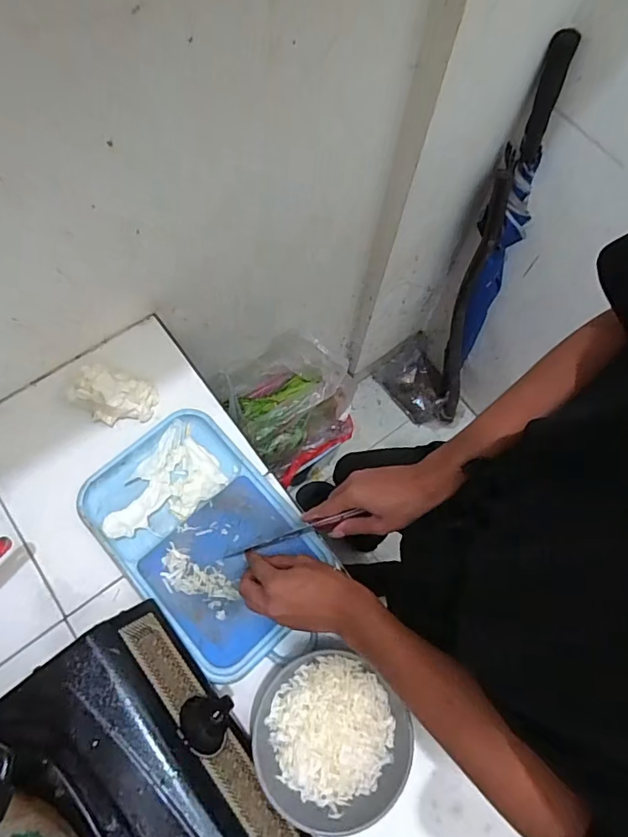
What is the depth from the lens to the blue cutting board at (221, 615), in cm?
58.4
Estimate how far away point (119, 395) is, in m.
0.605
